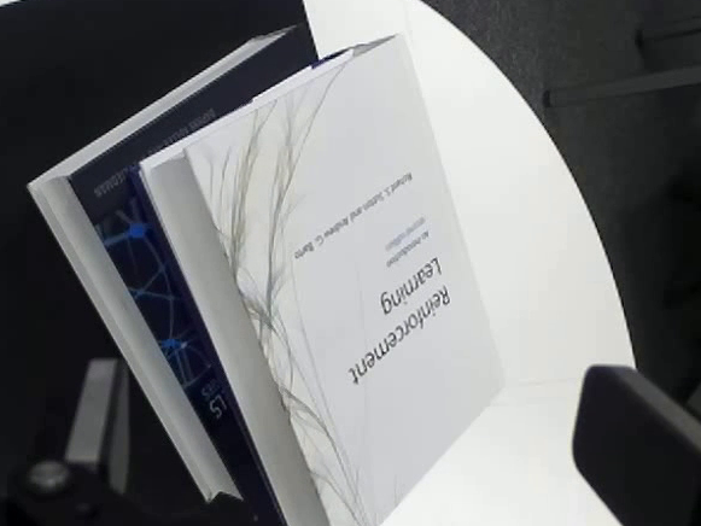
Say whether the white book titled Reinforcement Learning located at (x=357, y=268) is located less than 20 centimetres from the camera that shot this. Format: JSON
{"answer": false}
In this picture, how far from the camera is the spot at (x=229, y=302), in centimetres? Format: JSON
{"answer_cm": 39.4}
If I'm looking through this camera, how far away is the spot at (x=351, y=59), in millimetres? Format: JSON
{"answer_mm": 454}
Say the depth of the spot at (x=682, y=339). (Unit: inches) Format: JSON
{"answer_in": 123.7}
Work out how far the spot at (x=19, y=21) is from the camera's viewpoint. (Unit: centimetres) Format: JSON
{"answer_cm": 42.6}
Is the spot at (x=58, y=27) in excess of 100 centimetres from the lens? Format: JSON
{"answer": false}
